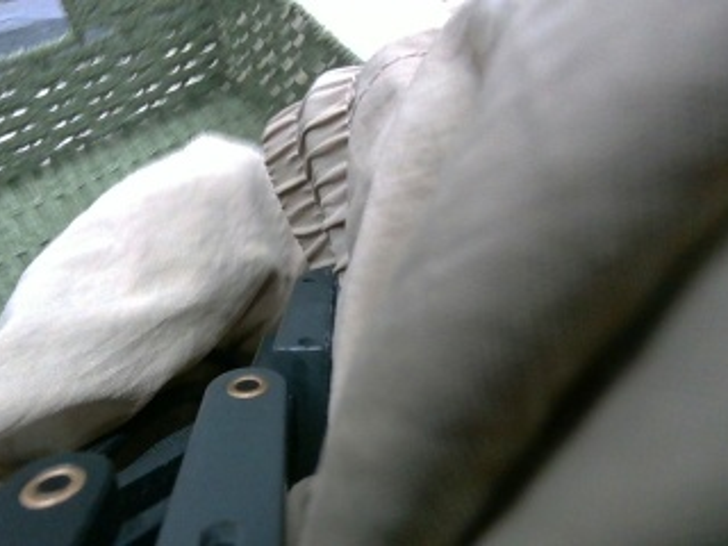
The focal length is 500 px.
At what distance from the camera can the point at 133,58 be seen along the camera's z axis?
299mm

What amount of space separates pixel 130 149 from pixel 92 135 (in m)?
0.02

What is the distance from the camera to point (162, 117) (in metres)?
0.34

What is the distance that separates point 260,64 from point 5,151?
0.16 meters

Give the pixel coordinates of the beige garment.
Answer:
[565, 283]

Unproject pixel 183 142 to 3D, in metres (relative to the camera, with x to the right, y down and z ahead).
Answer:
(-0.120, -0.087, 0.328)

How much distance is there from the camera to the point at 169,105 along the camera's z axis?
33.7 cm

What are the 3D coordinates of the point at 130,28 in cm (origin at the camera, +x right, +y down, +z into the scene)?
(-13.6, -14.3, 28.7)

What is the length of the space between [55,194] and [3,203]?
0.03 metres

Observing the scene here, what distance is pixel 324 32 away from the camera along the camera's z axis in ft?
0.83

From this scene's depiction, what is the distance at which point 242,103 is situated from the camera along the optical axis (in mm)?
349

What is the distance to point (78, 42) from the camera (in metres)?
0.27

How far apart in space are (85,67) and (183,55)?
2.37 inches

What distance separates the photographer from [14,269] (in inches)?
10.70

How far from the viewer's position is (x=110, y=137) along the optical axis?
322mm
